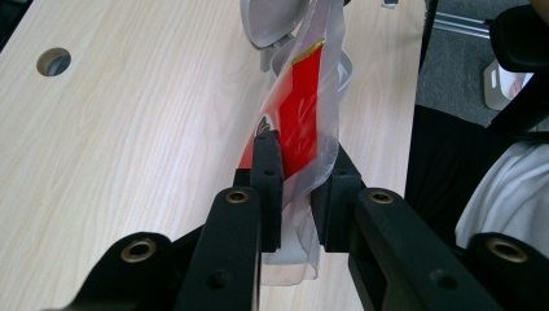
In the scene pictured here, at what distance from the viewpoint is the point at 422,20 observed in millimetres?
418

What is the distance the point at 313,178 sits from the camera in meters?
0.091

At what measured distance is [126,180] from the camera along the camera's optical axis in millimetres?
351

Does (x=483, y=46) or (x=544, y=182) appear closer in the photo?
(x=544, y=182)

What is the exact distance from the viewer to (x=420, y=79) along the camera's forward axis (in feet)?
3.514

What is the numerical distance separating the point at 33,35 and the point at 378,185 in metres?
0.544

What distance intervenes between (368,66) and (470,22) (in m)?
1.087

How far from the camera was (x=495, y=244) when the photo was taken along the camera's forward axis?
0.203ft

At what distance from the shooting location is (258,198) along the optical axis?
7.6cm

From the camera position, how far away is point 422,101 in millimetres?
1042

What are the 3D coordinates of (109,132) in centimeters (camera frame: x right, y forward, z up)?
(-21.8, 37.1, 3.0)

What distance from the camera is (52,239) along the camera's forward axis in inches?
13.02

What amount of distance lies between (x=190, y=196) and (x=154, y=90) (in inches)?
6.36

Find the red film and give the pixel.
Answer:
[301,117]

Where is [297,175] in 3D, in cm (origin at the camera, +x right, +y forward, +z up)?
(0.8, 9.8, -0.7)

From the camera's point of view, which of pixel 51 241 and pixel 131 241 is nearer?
pixel 131 241

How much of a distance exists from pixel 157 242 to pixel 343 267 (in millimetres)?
298

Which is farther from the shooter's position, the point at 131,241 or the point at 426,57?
the point at 426,57
